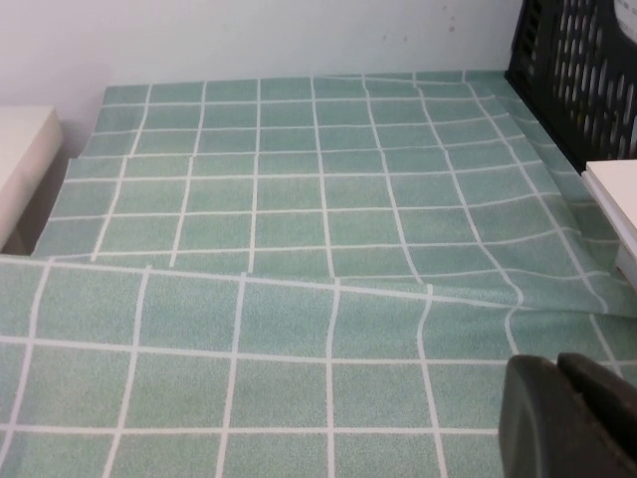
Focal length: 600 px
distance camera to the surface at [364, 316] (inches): 12.2
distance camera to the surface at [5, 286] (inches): 11.5
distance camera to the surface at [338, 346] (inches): 12.1
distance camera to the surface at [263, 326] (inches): 12.1
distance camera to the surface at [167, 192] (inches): 16.5
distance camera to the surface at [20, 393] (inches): 11.0
